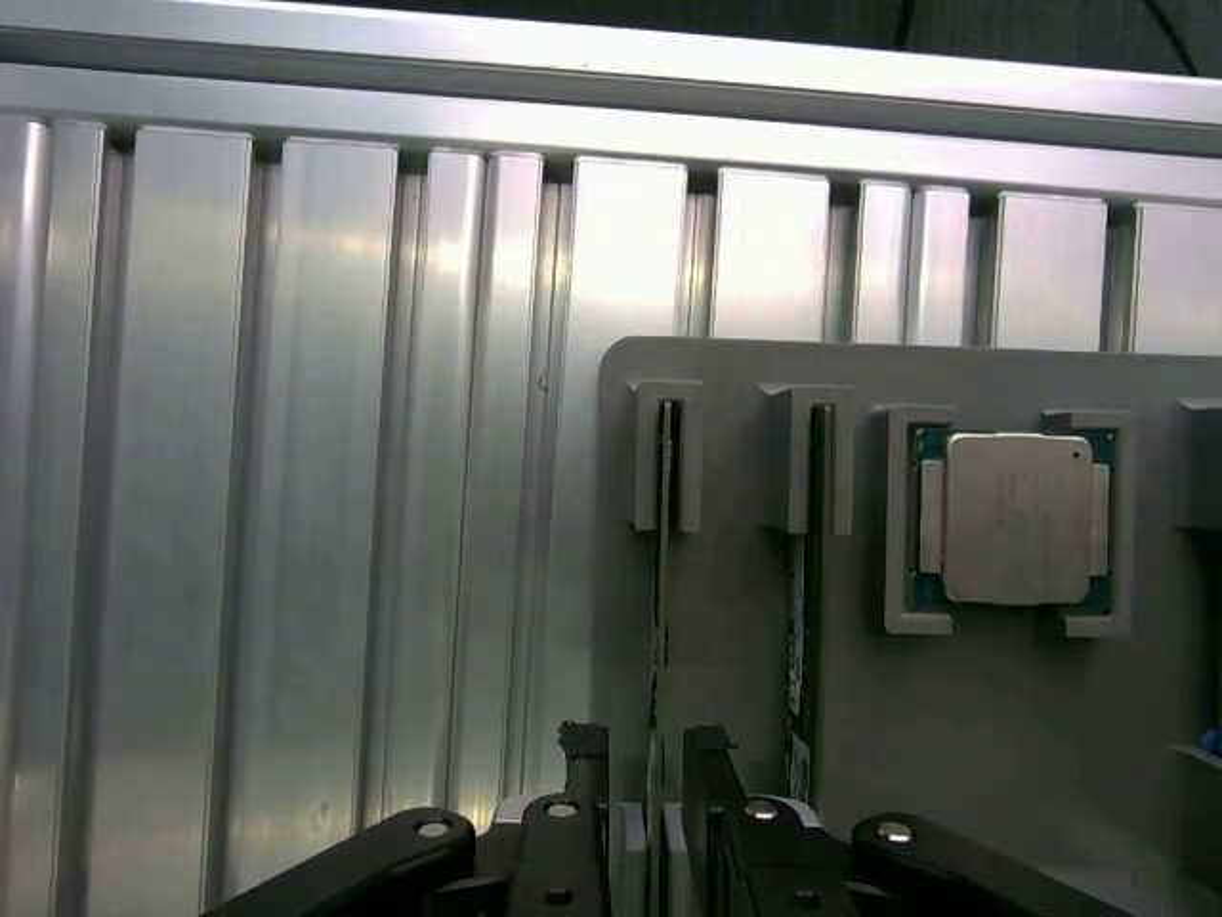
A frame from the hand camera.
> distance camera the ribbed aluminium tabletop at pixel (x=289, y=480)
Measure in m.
Along the camera's viewing axis, the ribbed aluminium tabletop at pixel (x=289, y=480) is 0.203 meters out.
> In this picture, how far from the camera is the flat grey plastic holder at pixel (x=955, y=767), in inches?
The flat grey plastic holder at pixel (x=955, y=767) lies at roughly 7.9 inches from the camera.
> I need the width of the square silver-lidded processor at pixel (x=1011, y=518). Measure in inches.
The square silver-lidded processor at pixel (x=1011, y=518) is approximately 1.5 inches in width.
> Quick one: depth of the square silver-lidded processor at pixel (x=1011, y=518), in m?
In camera coordinates, the square silver-lidded processor at pixel (x=1011, y=518) has a depth of 0.188 meters.
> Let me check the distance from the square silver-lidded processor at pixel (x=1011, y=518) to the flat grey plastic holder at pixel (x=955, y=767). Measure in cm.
The square silver-lidded processor at pixel (x=1011, y=518) and the flat grey plastic holder at pixel (x=955, y=767) are 6.9 centimeters apart.
